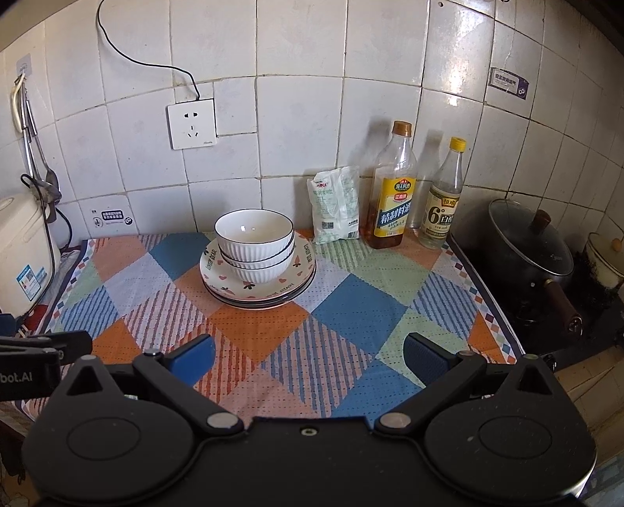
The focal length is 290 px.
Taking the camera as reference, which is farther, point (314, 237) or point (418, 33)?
point (314, 237)

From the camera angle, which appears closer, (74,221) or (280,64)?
(280,64)

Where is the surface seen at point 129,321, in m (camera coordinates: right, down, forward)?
(-0.311, 0.112, 0.418)

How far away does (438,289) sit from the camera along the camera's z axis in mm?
511

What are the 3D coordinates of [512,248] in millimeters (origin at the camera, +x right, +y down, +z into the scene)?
(366, -15, 445)

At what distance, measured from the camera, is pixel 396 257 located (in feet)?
1.876

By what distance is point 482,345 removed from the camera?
0.418m

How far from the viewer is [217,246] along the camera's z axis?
0.505 metres

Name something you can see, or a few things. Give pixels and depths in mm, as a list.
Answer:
- lidded black pot [528, 244]: 456 mm
- salt bag [336, 203]: 538 mm

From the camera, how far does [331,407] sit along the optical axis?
0.347 meters

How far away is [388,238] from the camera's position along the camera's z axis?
0.572 m

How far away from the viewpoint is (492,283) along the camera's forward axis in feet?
1.635

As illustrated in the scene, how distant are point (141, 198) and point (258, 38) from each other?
0.391 meters

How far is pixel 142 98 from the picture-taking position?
0.405 m

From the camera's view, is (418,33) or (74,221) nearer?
(418,33)

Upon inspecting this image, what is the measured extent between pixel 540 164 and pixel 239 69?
67.2 cm

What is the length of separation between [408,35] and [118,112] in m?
0.527

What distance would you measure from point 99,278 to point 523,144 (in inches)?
37.17
